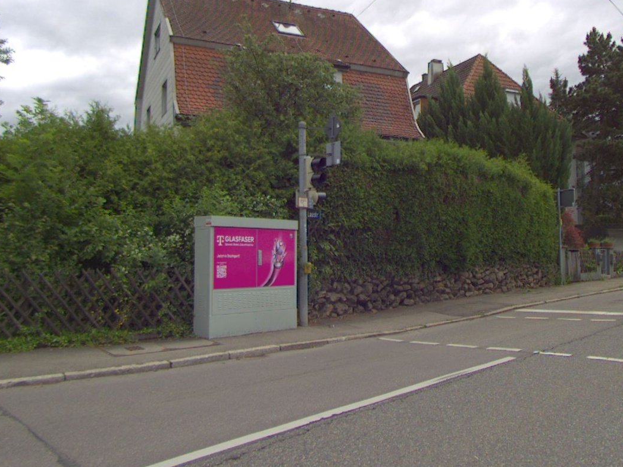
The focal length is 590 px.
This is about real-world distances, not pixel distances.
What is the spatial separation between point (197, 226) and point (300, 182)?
7.53ft

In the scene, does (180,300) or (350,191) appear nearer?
(180,300)

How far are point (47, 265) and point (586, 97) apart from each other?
94.5 ft

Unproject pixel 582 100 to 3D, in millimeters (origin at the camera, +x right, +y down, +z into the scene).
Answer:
(14315, -6768, 30316)

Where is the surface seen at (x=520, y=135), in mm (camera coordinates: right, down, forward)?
(8235, -3713, 22709)

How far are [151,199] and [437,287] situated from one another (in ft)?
26.3

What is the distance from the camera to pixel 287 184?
38.6ft

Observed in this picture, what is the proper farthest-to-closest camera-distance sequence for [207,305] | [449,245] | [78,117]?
1. [449,245]
2. [78,117]
3. [207,305]

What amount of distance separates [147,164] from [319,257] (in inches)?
149

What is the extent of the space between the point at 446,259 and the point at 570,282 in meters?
6.22

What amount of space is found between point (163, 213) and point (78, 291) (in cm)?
212

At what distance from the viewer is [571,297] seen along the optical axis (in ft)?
49.5

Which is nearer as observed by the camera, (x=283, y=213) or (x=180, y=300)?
(x=180, y=300)

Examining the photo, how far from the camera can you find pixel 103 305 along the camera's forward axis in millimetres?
9564

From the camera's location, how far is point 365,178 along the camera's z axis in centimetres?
1255

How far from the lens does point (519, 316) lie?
11378 mm

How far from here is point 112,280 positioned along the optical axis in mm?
9210

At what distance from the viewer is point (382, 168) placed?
502 inches

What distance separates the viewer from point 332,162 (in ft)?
40.0

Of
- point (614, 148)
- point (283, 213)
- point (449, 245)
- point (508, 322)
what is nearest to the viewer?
point (508, 322)

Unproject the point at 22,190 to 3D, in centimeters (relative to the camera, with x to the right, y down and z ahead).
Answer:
(-476, -69, 980)

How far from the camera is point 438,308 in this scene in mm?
12967

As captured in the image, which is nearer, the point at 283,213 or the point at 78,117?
the point at 283,213
